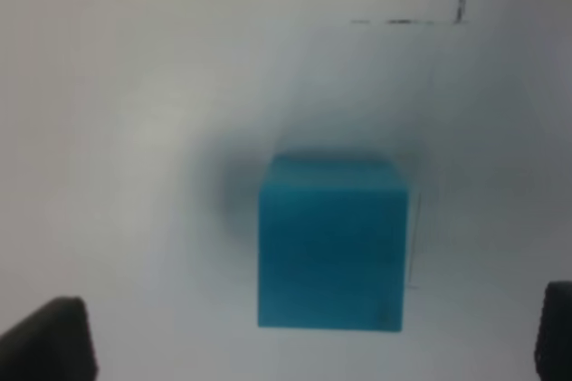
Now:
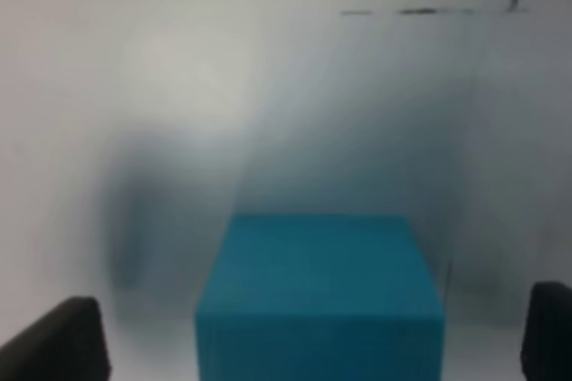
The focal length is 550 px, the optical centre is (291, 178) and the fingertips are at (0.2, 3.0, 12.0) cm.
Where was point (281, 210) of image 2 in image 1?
[305, 159]
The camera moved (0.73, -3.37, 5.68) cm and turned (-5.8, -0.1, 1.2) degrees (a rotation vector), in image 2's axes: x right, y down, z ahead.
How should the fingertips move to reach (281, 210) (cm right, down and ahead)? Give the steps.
Same point in image 1: (305, 159)
Lens distortion: small
Without the rotation = (305, 159) rotated by (5.8, 0.1, -1.2) degrees = (305, 103)
Parallax in y = 103 − 210 = -107 px
Pixels from centre = 103 − 178 = -75 px
Depth = (focal length × move down − pixels from centre × move ahead) ÷ parallax = (550 × (-3.37) − (-75) × 5.68) ÷ (-107) = (-1853.5 − (-426)) ÷ (-107) = -1427.5 ÷ (-107) = 13.3 cm
Right of the camera = (x − centre x) × depth ÷ focal length = (281 − 291) × 13.3 ÷ 550 = -0.2 cm
Down from the camera = (y − centre y) × depth ÷ focal length = (210 − 178) × 13.3 ÷ 550 = 0.8 cm
Offset = (right, down, depth) − fingertips = (-0.2, 0.8, 13.3) − (0.2, 3.0, 12.0) = (-0.4, -2.2, 1.3) cm
Would closing now pinch that exact spot? no
